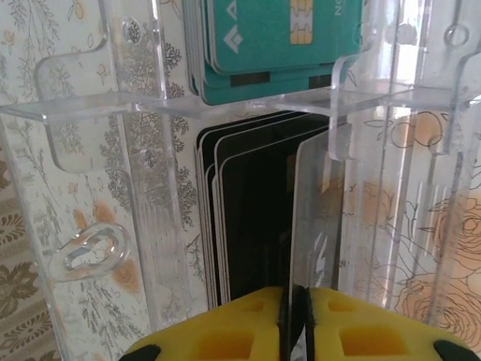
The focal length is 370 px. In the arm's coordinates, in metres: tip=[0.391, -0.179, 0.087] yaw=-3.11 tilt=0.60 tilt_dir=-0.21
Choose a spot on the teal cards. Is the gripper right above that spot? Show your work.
Teal cards: at (277, 12)
Going straight down, the gripper lands at: (389, 210)
Offset right in the picture ≈ -0.009 m
Offset up in the picture ≈ 0.070 m
Picture right, in the arm's axes = (cos(yaw), sin(yaw)) = (cos(-3.11), sin(-3.11)) = (-1.000, -0.032)
Picture up, in the arm's axes = (-sin(yaw), cos(yaw)) = (0.032, -1.000)
Move = offset right × picture right + offset up × picture up = -0.009 × (-1.000, -0.032) + 0.070 × (0.032, -1.000) = (0.011, -0.070) m
Goal = tip + move = (0.391, -0.179) + (0.011, -0.070) = (0.402, -0.249) m
Length of the move = √(0.011² + (-0.070)²) = 0.071 m
Lined up (within 0.02 m)? 0.071 ≥ 0.02, so no
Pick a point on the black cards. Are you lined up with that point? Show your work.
Black cards: at (254, 217)
Going straight down, the gripper lands at: (389, 210)
Offset right in the picture ≈ -0.013 m
Offset up in the picture ≈ 0.021 m
Picture right, in the arm's axes = (cos(yaw), sin(yaw)) = (cos(-3.11), sin(-3.11)) = (-1.000, -0.032)
Picture up, in the arm's axes = (-sin(yaw), cos(yaw)) = (0.032, -1.000)
Move = offset right × picture right + offset up × picture up = -0.013 × (-1.000, -0.032) + 0.021 × (0.032, -1.000) = (0.014, -0.021) m
Goal = tip + move = (0.391, -0.179) + (0.014, -0.021) = (0.405, -0.200) m
Length of the move = √(0.014² + (-0.021)²) = 0.025 m
Lined up (within 0.02 m)? 0.025 ≥ 0.02, so no
